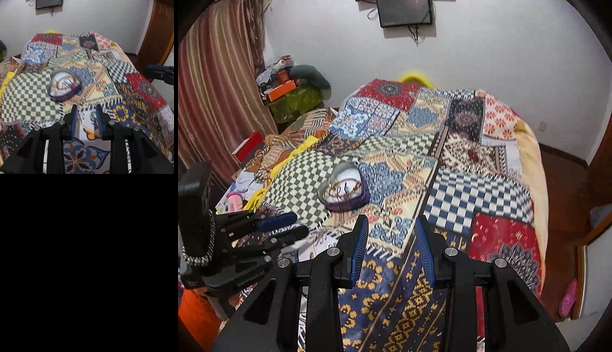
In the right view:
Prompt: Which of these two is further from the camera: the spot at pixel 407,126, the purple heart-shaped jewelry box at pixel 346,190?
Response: the spot at pixel 407,126

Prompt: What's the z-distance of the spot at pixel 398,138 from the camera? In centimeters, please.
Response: ~48.6 centimeters

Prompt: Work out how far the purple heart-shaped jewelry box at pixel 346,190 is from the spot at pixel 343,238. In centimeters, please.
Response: ~21.8 centimeters

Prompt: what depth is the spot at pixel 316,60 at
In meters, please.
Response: ~1.266 meters

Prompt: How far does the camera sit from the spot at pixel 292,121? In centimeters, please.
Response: ~139.0 centimeters

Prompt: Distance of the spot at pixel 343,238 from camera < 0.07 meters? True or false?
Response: false

